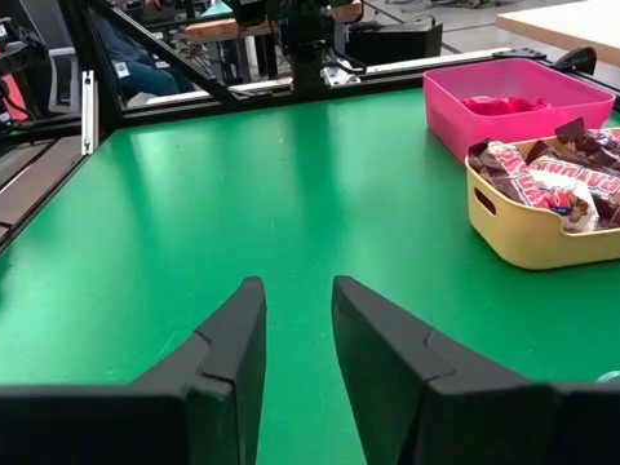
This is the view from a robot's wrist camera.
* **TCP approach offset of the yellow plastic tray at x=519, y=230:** 6.8 inches
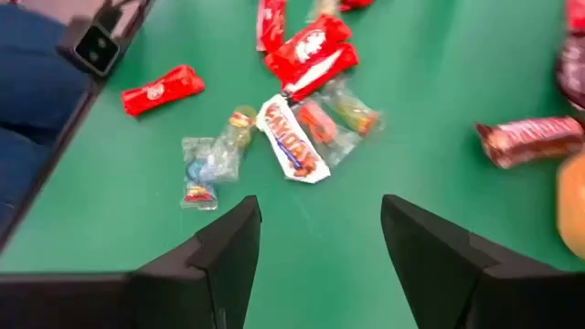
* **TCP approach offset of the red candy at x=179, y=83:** 9.1 inches
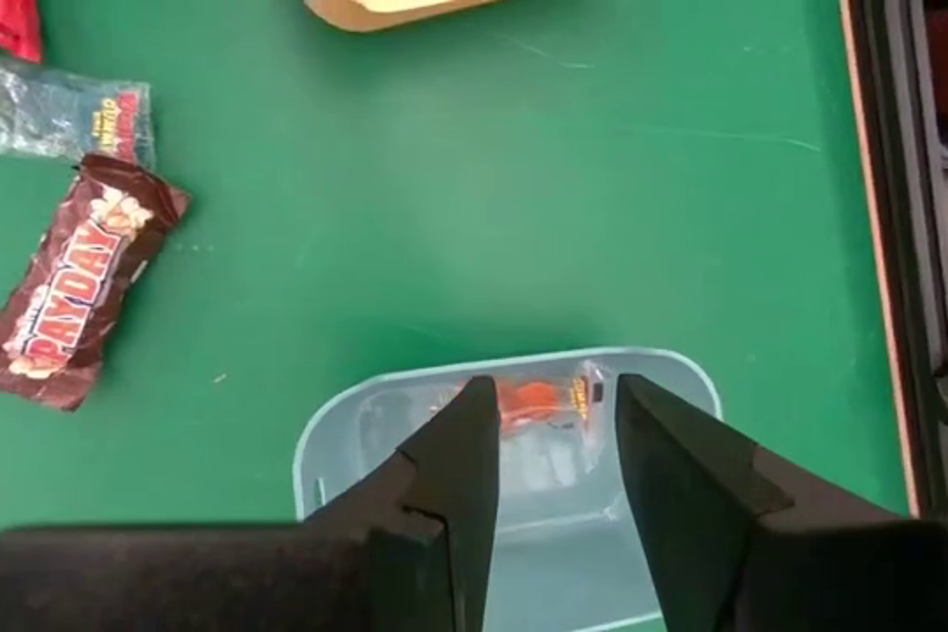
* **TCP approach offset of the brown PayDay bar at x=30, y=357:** 3.6 inches
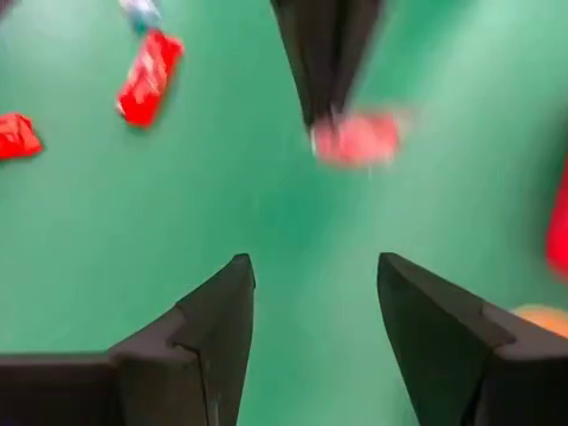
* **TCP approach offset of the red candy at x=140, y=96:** 9.0 inches
